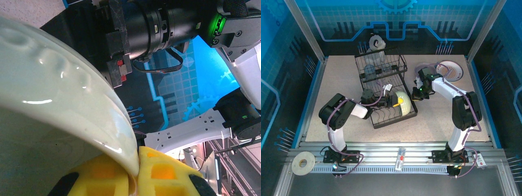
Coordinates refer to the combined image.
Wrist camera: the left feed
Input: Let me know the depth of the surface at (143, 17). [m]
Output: 0.150 metres
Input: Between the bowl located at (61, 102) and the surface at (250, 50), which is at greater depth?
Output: the surface at (250, 50)
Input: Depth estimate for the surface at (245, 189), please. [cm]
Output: 309.4 centimetres
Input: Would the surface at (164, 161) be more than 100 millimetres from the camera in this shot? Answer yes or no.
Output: no
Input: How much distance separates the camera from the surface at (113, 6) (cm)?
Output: 11.2 centimetres
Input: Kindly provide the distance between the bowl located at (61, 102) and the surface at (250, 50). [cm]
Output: 23.8 centimetres
